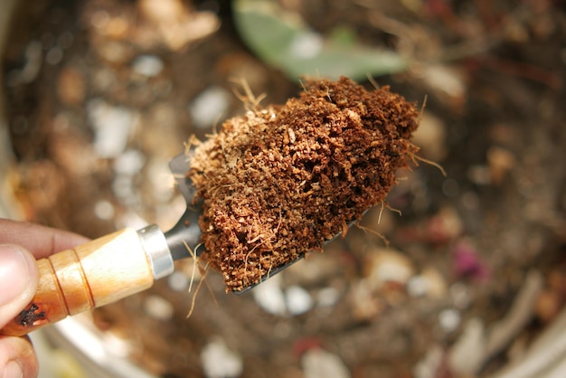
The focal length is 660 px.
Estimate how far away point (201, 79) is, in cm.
32.3
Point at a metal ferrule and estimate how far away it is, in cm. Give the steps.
Position in the image: (156, 250)
Edge pixels: (147, 226), (165, 276)
Size in the image = sqrt((165 - 147)^2 + (276 - 226)^2) = 53 px
Real size: about 1.6 cm
Depth = focal length * real size / size in the image = 660 * 1.6 / 53 = 19.9 cm
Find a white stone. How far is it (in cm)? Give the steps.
Position in the image: (109, 127)
Edge pixels: (103, 100), (117, 156)
Size in the image = sqrt((117 - 103)^2 + (156 - 100)^2) = 58 px
Real size: about 2.8 cm
Depth = focal length * real size / size in the image = 660 * 2.8 / 58 = 31.9 cm
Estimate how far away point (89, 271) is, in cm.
19.8
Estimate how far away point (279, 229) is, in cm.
19.4
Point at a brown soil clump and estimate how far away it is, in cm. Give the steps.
Position in the image: (297, 174)
Edge pixels: (203, 240), (404, 99)
Size in the image = sqrt((404 - 203)^2 + (240 - 99)^2) = 246 px
Real size: about 7.2 cm
Depth = focal length * real size / size in the image = 660 * 7.2 / 246 = 19.3 cm
